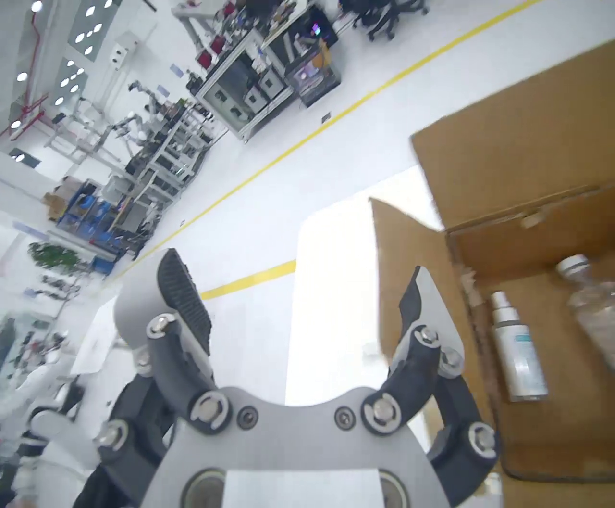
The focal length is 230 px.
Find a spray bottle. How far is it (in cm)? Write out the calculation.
Position in the image: (518, 355)
Edge pixels: (501, 291), (530, 400)
Apparent size = sqrt((530 - 501)**2 + (400 - 291)**2) = 113 px
True size ~ 14.2 cm
Depth = focal length * true size / apparent size = 230 * 14.2 / 113 = 28.9 cm
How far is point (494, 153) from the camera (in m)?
0.216
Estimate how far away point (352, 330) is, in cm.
45.5
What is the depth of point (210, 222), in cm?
283.1
